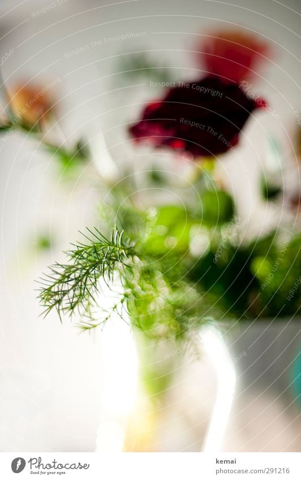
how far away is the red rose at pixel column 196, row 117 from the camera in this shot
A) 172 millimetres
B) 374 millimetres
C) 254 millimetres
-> B) 374 millimetres
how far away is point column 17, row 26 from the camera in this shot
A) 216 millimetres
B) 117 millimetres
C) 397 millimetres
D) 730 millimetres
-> C) 397 millimetres
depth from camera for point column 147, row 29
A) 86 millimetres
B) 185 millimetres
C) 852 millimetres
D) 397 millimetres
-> D) 397 millimetres
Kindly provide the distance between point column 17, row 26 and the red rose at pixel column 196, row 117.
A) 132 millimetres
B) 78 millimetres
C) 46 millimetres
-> A) 132 millimetres
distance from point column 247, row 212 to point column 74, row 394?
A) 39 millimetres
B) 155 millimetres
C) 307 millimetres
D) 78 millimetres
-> B) 155 millimetres
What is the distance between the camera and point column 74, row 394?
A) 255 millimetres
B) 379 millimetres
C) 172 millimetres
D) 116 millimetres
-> B) 379 millimetres
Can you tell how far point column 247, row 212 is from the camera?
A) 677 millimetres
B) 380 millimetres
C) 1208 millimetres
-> B) 380 millimetres
